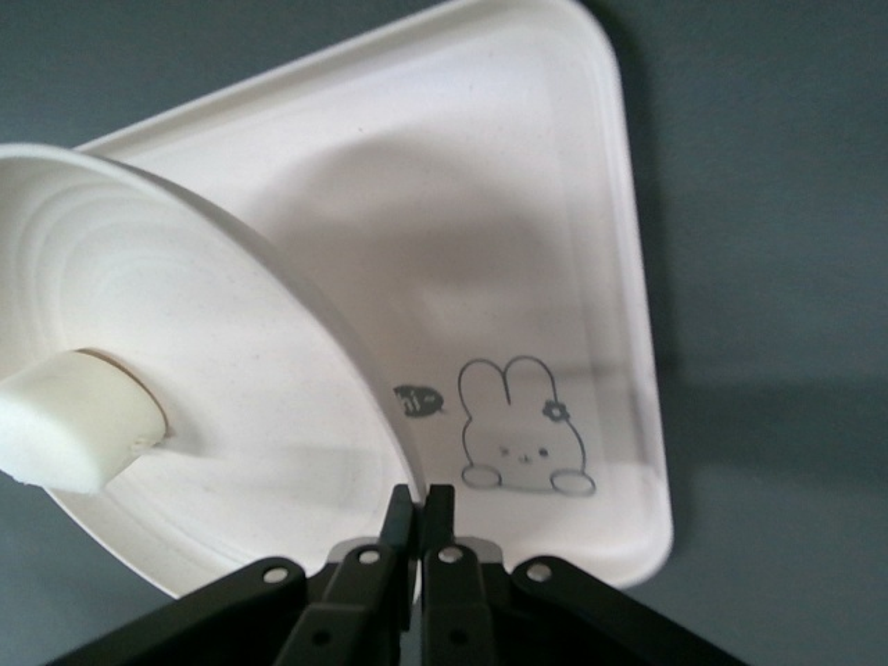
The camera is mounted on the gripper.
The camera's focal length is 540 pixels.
Is the little rabbit drawing's width bigger than 3.7 centimetres? Yes or no?
yes
The little rabbit drawing near (525,430) and the tray near (557,276): distance? In centimetres, please. Round it.
7 centimetres
farther from camera: the little rabbit drawing or the plate?
the little rabbit drawing
